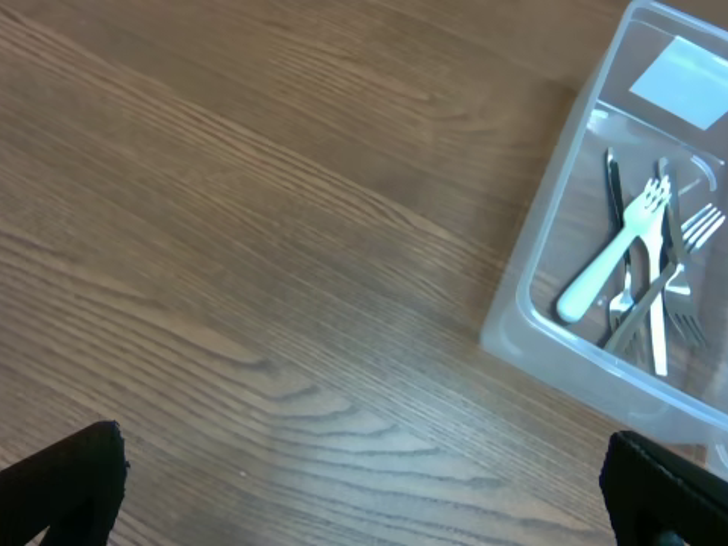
What's the along-axis gap between the gripper tips and the fork located at (646, 207)?
33.5 centimetres along the approach axis.
how far left or right do the fingers have to go to be in line with the fork located at (646, 207)
Maybe 24.1 centimetres to the right.
